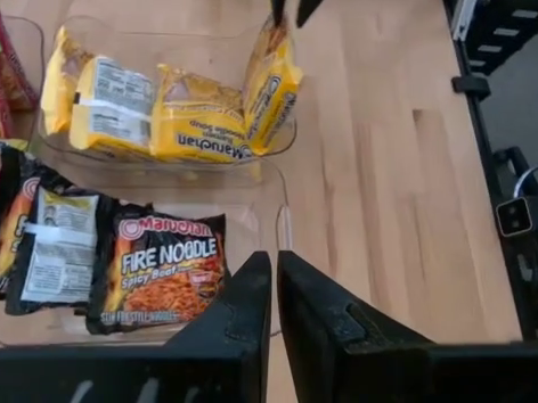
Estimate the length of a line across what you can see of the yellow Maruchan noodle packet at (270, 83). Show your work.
Actual size ≈ 13.9 cm
Edge pixels: (253, 152), (287, 22)
Size in pixels = √((287 - 253)² + (152 - 22)²) = 134 px
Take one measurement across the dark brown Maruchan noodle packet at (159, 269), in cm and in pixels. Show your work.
Actual size ≈ 10.8 cm
Edge pixels: (155, 325), (164, 214)
Size in pixels = √((164 - 155)² + (325 - 214)²) = 111 px
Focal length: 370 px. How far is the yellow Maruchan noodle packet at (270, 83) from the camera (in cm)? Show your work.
Depth = focal length · actual size / size in pixels = 370 · 13.9 / 134 = 38.4 cm
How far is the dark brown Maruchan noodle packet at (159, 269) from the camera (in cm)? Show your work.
Depth = focal length · actual size / size in pixels = 370 · 10.8 / 111 = 36.0 cm
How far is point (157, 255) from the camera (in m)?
0.36
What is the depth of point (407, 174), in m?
0.50
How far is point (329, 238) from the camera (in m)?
0.45
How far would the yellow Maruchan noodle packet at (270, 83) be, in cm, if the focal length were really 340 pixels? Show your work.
Depth = focal length · actual size / size in pixels = 340 · 13.9 / 134 = 35.3 cm
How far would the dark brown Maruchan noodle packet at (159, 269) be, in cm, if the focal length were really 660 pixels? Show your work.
Depth = focal length · actual size / size in pixels = 660 · 10.8 / 111 = 64.2 cm
